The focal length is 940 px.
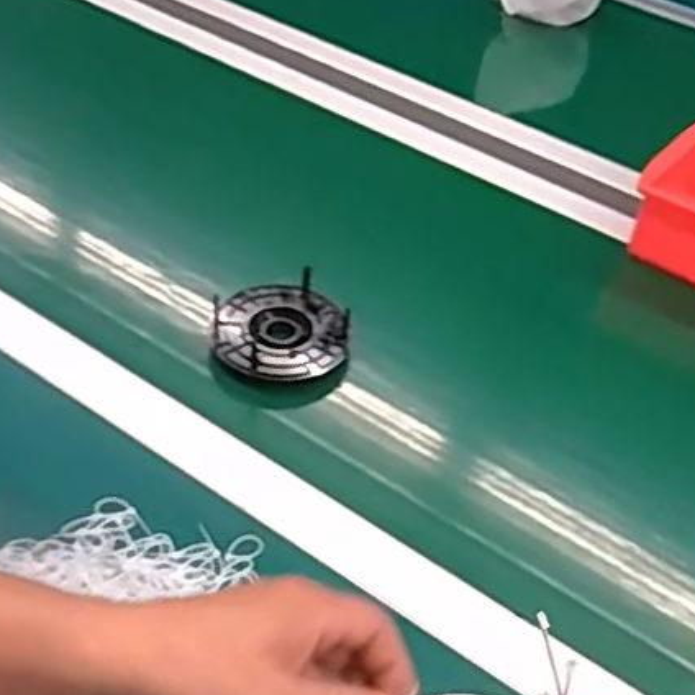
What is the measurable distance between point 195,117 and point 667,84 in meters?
0.645

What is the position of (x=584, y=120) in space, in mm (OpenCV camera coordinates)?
(324, -310, 1279)

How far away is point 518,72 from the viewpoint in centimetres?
124.7

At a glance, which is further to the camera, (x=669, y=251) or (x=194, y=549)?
(x=669, y=251)

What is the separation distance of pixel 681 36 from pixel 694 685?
94.7 centimetres

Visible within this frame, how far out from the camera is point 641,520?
1053 mm

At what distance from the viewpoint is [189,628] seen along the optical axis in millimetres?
383

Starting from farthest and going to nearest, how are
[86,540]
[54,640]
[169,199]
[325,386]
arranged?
[169,199]
[325,386]
[86,540]
[54,640]

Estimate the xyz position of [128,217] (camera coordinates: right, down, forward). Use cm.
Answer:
(-37.0, -22.0, 161.3)

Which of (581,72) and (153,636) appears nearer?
(153,636)

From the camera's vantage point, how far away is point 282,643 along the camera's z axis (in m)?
0.386

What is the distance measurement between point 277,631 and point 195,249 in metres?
1.201

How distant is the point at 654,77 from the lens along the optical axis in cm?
124.5

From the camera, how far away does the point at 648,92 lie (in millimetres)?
1250

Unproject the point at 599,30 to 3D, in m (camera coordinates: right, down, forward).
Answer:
(0.335, -0.422, 1.248)

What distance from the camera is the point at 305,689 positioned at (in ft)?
1.242

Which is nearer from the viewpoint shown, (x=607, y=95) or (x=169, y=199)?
(x=607, y=95)

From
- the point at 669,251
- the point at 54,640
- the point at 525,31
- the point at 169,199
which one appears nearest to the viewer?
the point at 54,640

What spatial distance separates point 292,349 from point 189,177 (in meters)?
0.852

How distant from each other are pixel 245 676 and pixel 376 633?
0.074 meters

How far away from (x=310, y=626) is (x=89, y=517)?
224 mm

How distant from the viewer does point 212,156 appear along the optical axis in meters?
1.353

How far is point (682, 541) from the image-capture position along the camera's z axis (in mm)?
1028
